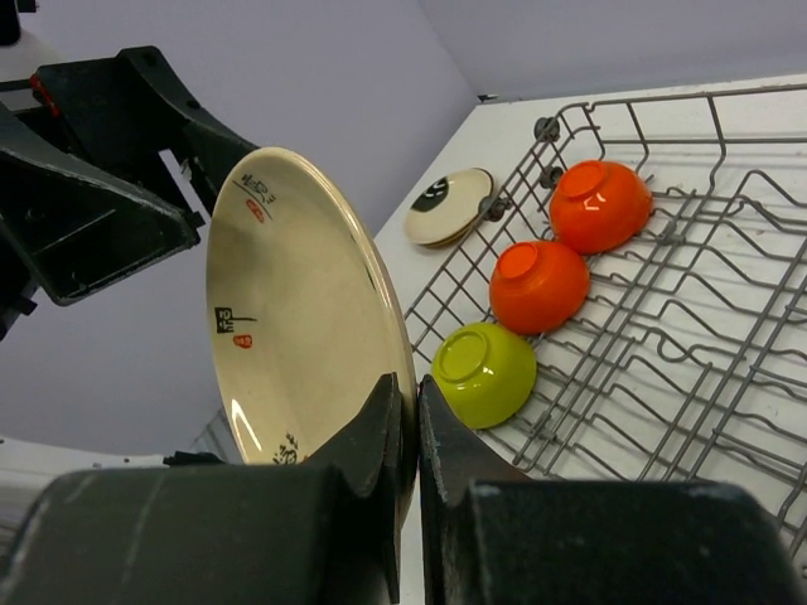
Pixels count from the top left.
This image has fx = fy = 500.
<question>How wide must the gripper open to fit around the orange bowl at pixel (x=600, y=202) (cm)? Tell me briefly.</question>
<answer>roughly 9.7 centimetres</answer>
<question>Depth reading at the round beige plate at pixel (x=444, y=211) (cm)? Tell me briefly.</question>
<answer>About 76.5 centimetres from the camera.</answer>
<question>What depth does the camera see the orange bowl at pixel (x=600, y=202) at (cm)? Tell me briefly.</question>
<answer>Estimated at 50.5 centimetres.</answer>
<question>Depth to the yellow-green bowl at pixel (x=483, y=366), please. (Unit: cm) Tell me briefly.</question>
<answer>Roughly 47.2 centimetres.</answer>
